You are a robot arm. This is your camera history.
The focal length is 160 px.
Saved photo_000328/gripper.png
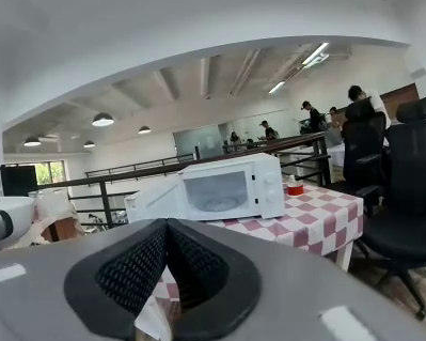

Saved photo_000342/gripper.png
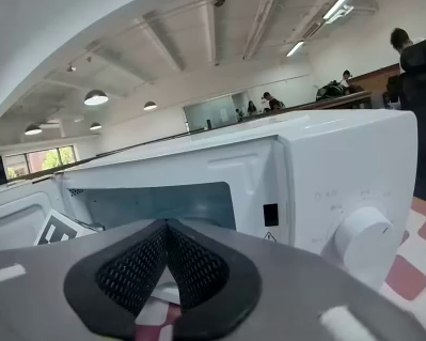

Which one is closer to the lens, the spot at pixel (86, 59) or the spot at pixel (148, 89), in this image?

The spot at pixel (86, 59)

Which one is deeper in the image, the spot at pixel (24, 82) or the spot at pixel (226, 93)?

The spot at pixel (226, 93)

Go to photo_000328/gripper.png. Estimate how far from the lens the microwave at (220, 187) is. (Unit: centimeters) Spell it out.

Ninety-three centimetres

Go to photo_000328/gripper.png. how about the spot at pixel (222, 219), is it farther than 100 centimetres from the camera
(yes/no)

No

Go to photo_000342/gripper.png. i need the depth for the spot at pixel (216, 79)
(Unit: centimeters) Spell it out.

Four hundred eighty-two centimetres

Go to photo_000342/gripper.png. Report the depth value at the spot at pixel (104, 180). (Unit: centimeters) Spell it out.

Eighteen centimetres

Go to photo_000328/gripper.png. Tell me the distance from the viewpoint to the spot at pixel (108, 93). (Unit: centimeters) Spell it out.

Three hundred fifty-four centimetres

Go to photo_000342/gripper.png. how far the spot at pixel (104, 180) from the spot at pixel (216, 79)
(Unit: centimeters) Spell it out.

Five hundred fifty-one centimetres

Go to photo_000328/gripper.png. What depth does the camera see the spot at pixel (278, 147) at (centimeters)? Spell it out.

One hundred sixty-five centimetres

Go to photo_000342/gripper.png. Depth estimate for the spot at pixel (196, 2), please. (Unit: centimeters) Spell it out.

Two hundred centimetres

